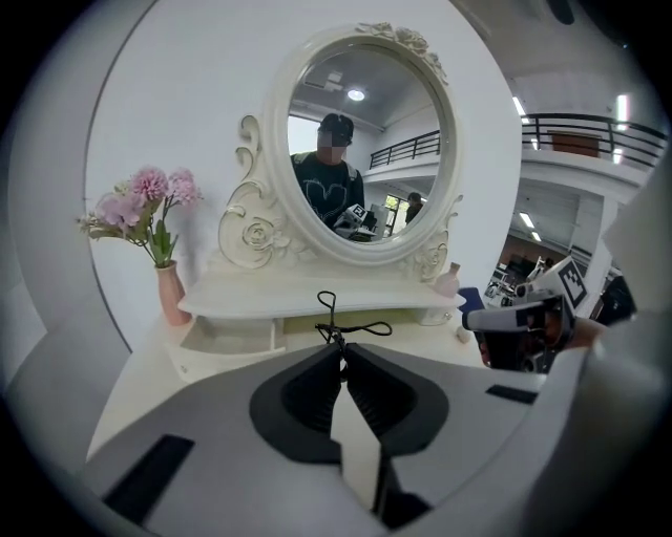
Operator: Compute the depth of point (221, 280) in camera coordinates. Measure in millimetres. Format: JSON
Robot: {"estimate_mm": 280}
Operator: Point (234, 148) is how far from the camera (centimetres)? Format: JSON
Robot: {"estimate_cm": 22.4}
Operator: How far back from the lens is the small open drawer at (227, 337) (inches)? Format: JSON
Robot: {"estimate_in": 10.0}
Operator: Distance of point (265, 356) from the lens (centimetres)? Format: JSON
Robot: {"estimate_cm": 18.2}
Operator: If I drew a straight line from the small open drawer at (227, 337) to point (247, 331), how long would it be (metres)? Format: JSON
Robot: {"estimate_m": 0.043}
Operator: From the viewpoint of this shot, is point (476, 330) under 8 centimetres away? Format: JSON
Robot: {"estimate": false}
